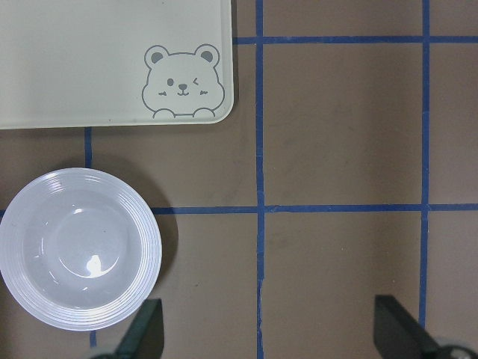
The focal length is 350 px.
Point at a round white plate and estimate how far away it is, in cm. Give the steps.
Location: (80, 238)
Edges: (80, 168), (80, 330)
Apparent span = 330 − 168 = 162 px
True span ≈ 22.3 cm
Distance from the camera = focal length × true span / apparent span = 350 × 22.3 / 162 = 48.2 cm
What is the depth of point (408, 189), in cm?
50.0
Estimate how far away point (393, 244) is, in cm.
50.3
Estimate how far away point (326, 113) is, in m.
0.49
